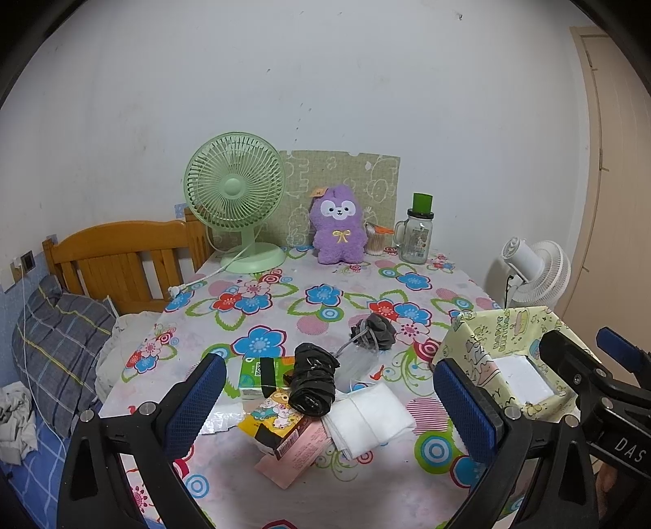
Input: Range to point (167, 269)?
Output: It's roughly 710 mm from the lens.
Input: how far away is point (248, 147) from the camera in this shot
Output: 426 mm or so.
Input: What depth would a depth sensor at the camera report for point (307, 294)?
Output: Approximately 504 mm.
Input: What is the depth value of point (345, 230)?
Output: 616 mm from the camera.
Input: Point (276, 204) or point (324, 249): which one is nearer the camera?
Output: Point (276, 204) is closer to the camera.
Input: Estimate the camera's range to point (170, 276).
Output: Looks like 723 mm.
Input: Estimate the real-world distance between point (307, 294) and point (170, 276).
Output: Around 537 mm.
